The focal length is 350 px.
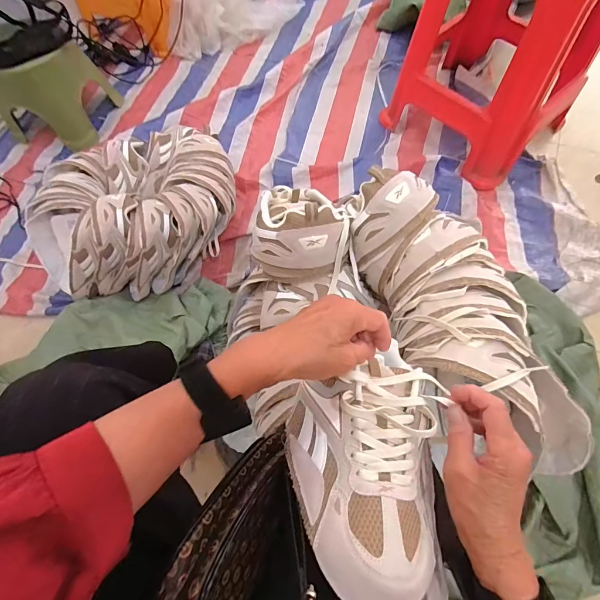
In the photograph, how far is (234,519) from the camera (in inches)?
11.81

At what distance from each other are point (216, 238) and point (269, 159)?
36.0 centimetres

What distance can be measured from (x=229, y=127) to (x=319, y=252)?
85.0cm

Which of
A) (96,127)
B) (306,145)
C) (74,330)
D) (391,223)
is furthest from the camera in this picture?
(96,127)

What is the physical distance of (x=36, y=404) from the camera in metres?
0.311

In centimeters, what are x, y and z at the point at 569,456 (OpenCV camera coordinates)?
(32.6, 18.9, 42.4)

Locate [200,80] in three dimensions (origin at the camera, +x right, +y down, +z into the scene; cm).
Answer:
(-35.2, -77.3, 123.5)

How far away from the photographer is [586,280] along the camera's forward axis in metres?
0.832

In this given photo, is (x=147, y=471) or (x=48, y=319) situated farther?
(x=48, y=319)

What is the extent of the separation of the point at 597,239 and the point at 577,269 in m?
0.110

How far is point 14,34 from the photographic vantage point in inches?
39.34

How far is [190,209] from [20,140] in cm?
86.1

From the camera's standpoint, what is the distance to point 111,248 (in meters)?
0.757

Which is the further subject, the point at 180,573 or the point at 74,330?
the point at 74,330

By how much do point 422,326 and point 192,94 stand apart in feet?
3.932

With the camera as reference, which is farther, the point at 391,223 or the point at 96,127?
the point at 96,127

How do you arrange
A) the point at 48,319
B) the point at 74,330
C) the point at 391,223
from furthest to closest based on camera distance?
the point at 48,319
the point at 74,330
the point at 391,223

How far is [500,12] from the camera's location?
103.2 cm

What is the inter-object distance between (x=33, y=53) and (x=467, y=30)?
4.199 ft

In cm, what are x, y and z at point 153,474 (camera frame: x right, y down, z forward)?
(-10.5, 12.5, 25.1)

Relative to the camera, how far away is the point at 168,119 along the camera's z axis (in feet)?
3.633

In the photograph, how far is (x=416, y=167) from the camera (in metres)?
0.939

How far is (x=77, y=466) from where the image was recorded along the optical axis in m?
0.229
